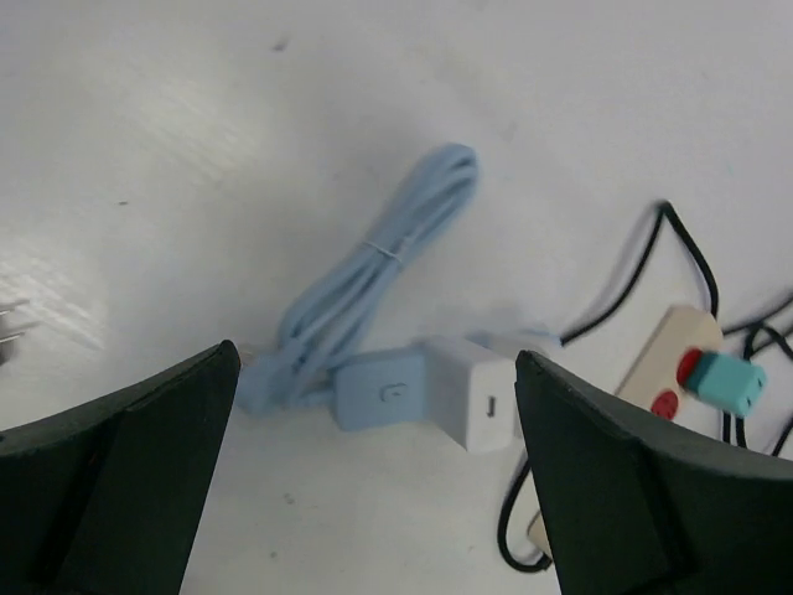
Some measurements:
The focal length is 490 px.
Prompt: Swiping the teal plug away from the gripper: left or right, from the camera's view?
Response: Right

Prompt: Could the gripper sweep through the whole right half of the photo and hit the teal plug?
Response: Yes

